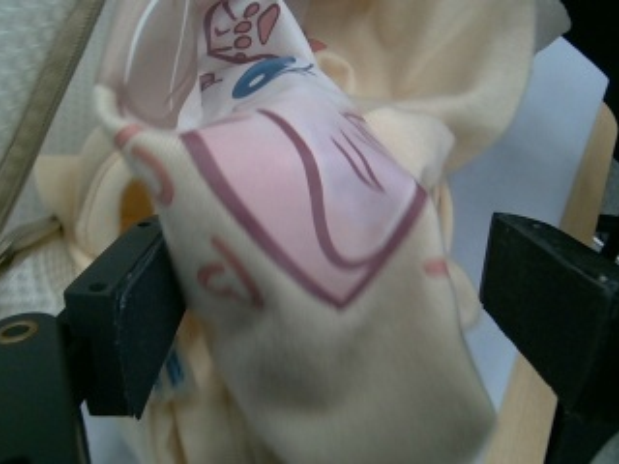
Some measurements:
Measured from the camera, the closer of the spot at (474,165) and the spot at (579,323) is the spot at (579,323).
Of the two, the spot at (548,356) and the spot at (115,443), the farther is the spot at (115,443).
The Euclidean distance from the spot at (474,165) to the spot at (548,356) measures 18 cm.
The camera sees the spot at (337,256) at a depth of 7 cm.
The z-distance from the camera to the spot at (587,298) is 7 cm.
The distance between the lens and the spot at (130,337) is 7 cm.
